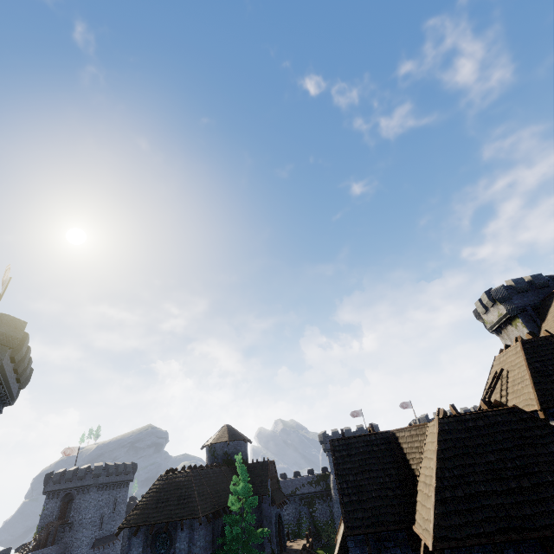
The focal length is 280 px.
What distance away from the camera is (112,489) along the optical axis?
52812mm

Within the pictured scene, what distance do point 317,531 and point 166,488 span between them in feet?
137

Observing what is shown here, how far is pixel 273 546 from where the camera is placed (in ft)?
95.2

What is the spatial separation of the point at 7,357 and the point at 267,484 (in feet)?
94.0

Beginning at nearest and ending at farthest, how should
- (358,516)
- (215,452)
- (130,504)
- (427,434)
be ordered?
(358,516)
(427,434)
(215,452)
(130,504)

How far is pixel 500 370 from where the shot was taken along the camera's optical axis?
15008mm

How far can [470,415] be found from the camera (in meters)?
10.8

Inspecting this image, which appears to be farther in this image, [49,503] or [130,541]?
[49,503]

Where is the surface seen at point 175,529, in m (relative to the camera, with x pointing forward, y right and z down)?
(22.02, -8.08, 20.05)

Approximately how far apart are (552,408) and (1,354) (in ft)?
94.6

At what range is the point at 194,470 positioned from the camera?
84.8ft

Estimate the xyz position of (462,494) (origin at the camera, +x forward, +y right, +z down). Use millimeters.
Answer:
(8695, 5829, 6834)

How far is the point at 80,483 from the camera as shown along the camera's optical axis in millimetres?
49688

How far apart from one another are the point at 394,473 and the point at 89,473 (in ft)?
200

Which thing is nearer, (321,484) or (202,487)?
(202,487)

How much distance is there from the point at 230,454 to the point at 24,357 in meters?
25.2

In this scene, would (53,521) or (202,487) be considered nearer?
(202,487)

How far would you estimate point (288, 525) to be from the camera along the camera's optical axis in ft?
170

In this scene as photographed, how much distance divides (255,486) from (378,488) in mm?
26752

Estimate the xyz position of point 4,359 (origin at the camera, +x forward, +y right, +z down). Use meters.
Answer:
(17.92, -17.61, 5.35)

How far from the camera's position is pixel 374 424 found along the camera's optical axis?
178ft

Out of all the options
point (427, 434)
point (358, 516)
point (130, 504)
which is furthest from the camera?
point (130, 504)

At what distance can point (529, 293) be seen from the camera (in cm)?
3369
